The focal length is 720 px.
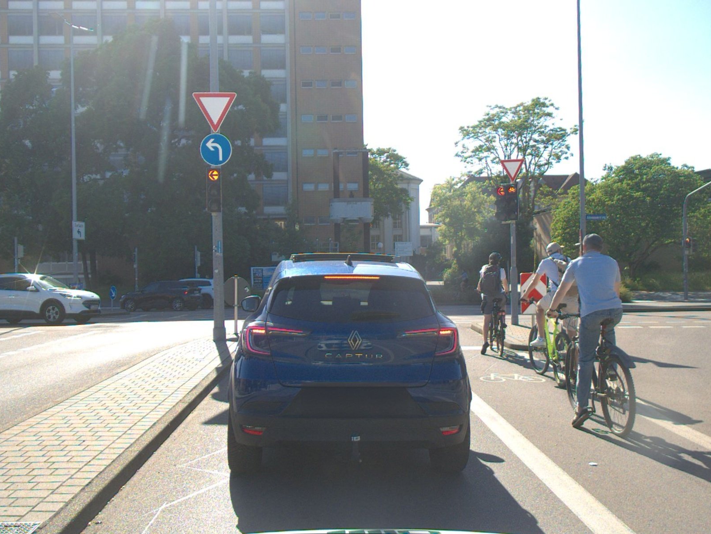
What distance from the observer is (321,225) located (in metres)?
79.5

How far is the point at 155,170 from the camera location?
5003 cm

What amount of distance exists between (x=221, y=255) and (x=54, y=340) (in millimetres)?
36111

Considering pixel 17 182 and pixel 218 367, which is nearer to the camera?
pixel 218 367

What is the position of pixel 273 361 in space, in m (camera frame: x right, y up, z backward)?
(-0.55, -0.61, -4.87)

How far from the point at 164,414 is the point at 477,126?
6347 centimetres

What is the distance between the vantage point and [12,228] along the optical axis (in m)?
45.3

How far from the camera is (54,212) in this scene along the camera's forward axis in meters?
51.4

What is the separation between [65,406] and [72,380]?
274cm

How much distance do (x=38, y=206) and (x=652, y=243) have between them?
4200 cm

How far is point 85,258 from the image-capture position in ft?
184

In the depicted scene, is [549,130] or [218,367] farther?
[549,130]

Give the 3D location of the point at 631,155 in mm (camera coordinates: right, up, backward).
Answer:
(17960, 6889, -46935)

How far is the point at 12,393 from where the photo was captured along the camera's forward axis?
881 centimetres

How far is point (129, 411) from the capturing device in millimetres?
6935

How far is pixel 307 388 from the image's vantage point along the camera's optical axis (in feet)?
15.8

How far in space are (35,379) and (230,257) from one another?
43637 mm

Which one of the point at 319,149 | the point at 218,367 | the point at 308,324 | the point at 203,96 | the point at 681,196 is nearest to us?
the point at 308,324

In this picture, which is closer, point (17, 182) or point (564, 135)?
point (17, 182)

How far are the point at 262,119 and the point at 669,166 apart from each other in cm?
2904

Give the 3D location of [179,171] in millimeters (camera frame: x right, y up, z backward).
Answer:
(-12358, 6408, -50090)

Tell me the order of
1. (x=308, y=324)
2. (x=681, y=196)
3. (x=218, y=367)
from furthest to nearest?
(x=681, y=196) > (x=218, y=367) > (x=308, y=324)

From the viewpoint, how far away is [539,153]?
217 ft
